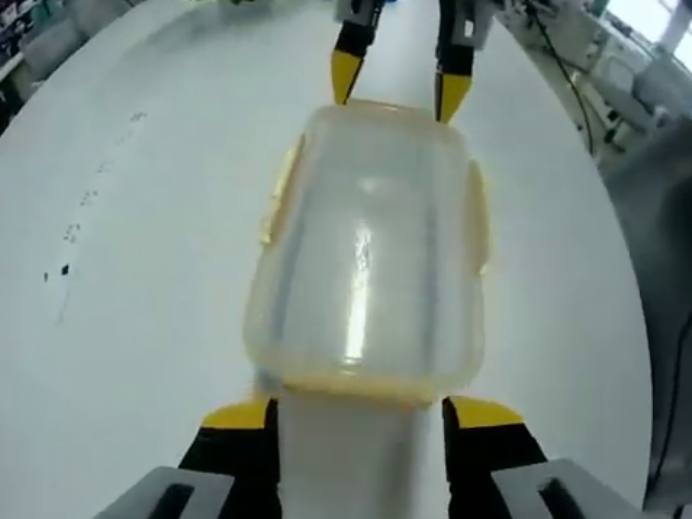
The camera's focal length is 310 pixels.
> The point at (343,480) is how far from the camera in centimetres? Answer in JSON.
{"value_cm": 15.3}
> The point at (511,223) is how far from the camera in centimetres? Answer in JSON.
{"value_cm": 24.4}
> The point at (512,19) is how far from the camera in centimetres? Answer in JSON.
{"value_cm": 214.7}
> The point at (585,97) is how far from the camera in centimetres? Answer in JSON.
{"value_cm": 189.3}
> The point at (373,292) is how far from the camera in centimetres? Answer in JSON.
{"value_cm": 21.1}
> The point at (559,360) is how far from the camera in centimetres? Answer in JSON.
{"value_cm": 19.1}
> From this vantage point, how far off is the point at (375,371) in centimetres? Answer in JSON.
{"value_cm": 18.6}
